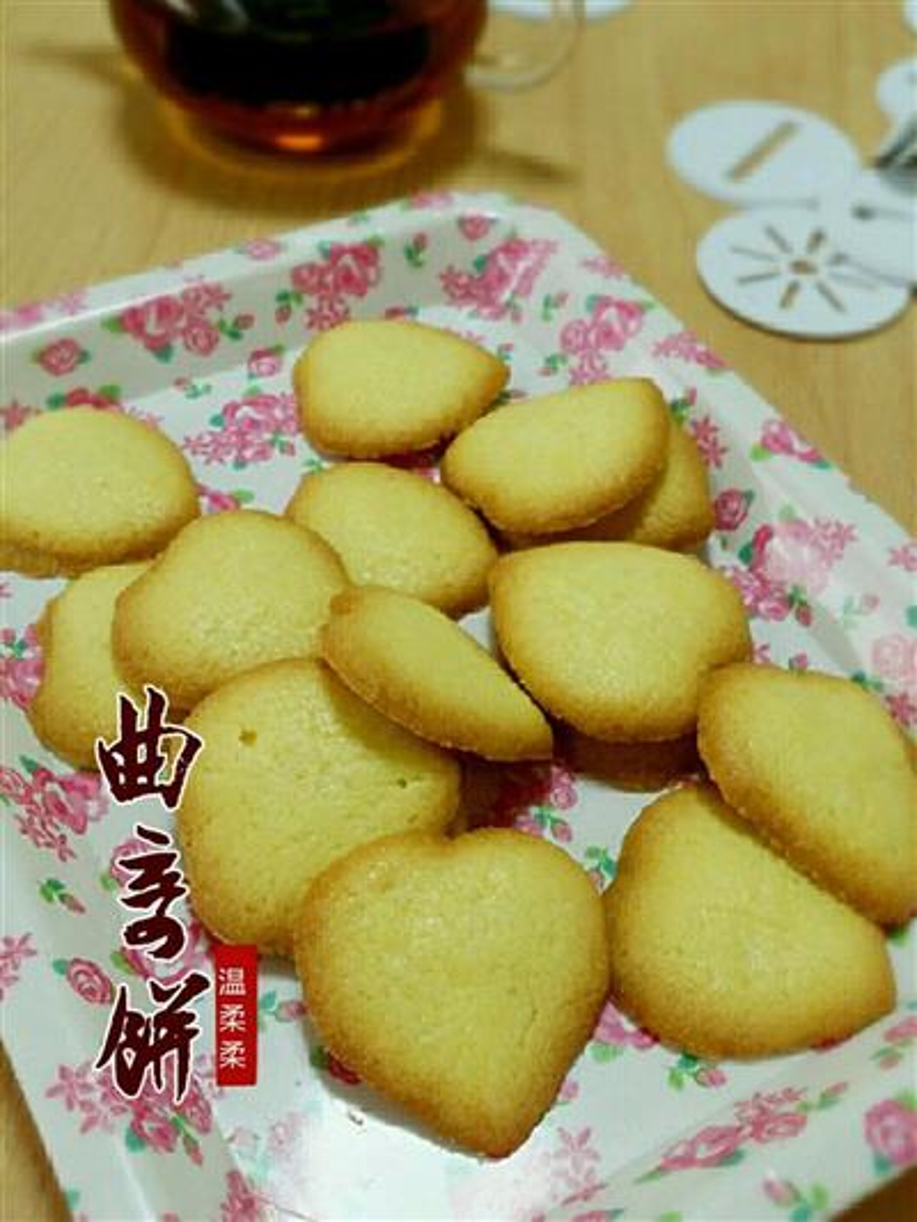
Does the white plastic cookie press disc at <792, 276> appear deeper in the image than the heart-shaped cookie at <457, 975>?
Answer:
Yes
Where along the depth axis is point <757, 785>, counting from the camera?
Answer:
I'd estimate 33 cm.
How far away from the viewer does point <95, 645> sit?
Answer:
36 cm or so.
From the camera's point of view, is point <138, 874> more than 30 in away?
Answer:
No
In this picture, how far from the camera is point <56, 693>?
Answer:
Roughly 36 cm.
